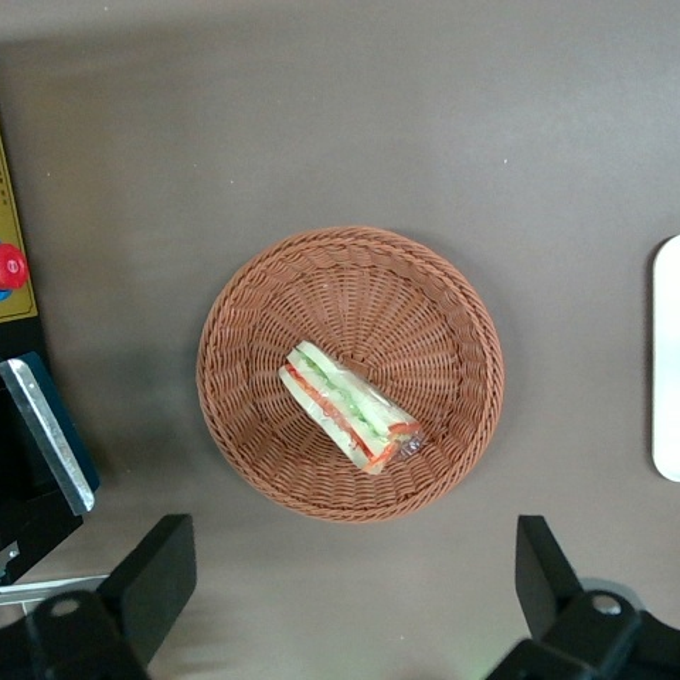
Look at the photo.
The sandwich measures 5.8cm across.
